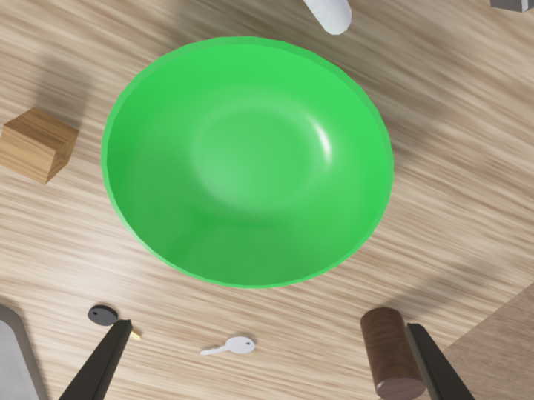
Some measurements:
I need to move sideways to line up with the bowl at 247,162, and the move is 1.3 cm to the left.
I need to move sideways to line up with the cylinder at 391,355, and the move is 8.8 cm to the right.
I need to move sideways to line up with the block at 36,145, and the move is 11.9 cm to the left.
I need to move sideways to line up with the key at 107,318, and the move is 13.8 cm to the left.
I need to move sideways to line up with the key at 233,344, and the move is 3.2 cm to the left.
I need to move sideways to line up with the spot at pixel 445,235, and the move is 12.1 cm to the right.
